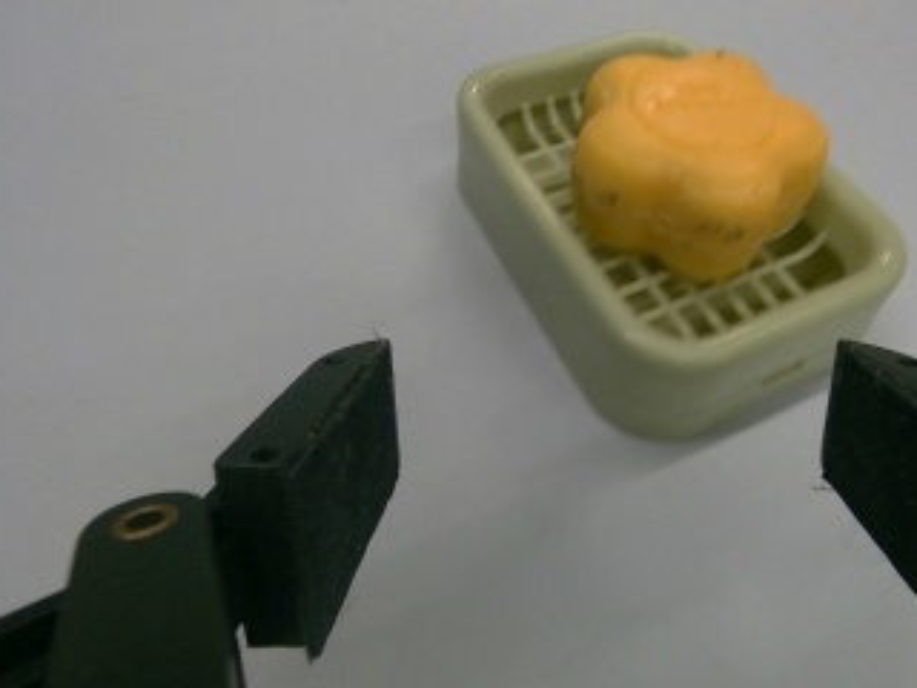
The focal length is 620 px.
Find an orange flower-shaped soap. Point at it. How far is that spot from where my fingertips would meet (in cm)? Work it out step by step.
Where the fingertips would meet: pixel (597, 385), depth ≈ 11.4 cm
Orange flower-shaped soap: pixel (703, 147), depth ≈ 14.1 cm
Forward = object depth - fingertip depth = 14.1 - 11.4 = 2.7 cm
Right of the fingertips ≈ 2.7 cm
Down from the fingertips ≈ -5.2 cm
Total distance = sqrt(forward^2 + right^2 + down^2) = sqrt(2.7^2 + 2.7^2 + (-5.2)^2) = 6.5 cm
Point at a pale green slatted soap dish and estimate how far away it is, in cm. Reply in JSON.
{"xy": [677, 351], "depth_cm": 13.5}
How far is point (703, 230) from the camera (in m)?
0.144
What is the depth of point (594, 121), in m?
0.149
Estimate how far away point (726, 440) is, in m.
0.158
